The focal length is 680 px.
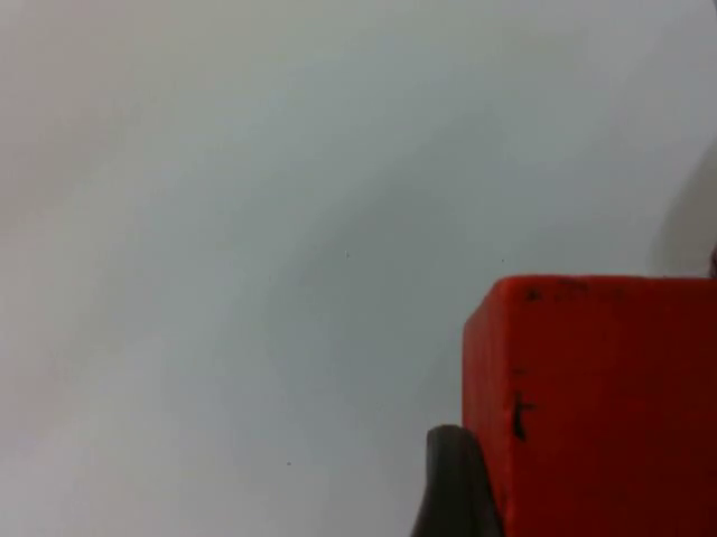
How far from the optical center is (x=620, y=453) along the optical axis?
8.4 centimetres

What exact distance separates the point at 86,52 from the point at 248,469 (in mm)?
255

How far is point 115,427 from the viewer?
345 mm

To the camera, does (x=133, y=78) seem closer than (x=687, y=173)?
Yes

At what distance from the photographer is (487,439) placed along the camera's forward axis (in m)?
0.099

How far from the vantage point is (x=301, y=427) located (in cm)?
35.9

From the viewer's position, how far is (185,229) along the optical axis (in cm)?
37.8

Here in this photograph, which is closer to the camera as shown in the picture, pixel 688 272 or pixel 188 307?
pixel 188 307

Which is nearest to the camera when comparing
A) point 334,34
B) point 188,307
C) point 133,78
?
point 188,307

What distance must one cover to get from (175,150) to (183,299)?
8.8cm

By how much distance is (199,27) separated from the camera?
413 mm

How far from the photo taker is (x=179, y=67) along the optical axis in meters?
0.404

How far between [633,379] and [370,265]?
0.305 metres

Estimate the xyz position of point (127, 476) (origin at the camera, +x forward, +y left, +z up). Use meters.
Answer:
(0.340, 0.113, -0.093)

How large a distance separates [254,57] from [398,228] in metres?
0.136

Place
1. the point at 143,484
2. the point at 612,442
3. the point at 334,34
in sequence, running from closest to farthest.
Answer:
the point at 612,442, the point at 143,484, the point at 334,34

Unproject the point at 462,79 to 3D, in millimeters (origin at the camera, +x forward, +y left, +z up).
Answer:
(431, -66, 131)

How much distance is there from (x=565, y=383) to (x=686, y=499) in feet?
0.065

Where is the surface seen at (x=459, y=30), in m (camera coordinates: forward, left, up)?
(0.440, -0.066, 0.165)

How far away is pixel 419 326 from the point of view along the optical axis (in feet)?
1.257

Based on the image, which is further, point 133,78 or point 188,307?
point 133,78

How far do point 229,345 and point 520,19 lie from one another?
0.284 m

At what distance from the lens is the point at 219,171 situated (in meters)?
0.390
